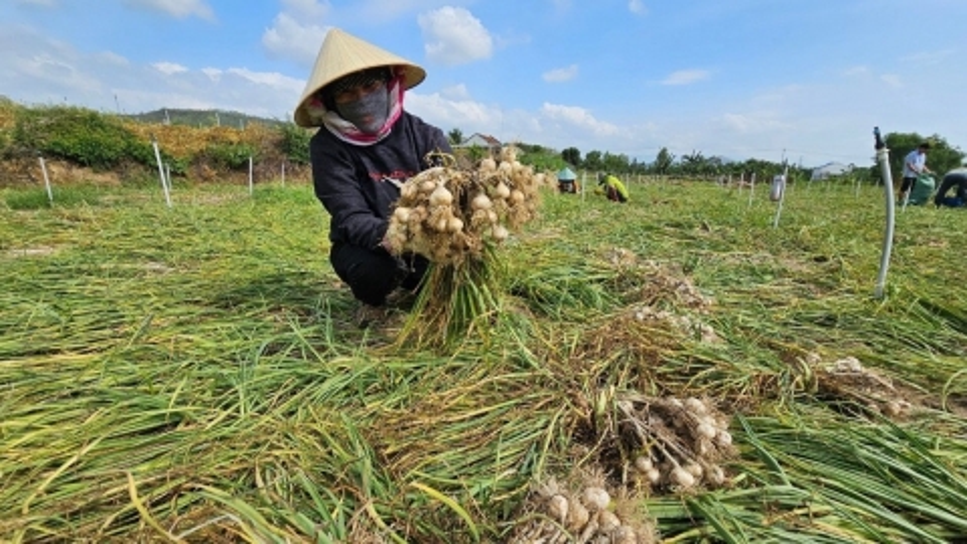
(1) nearer the camera? point 426,196 or the white stake at pixel 889,210
Solution: Point 426,196 is closest.
(2) nearer the camera? the farmer at pixel 365,162 or point 154,410
Solution: Point 154,410 is closest.
(3) nearer the camera? point 325,138 or point 486,194
Solution: Point 486,194 is closest.
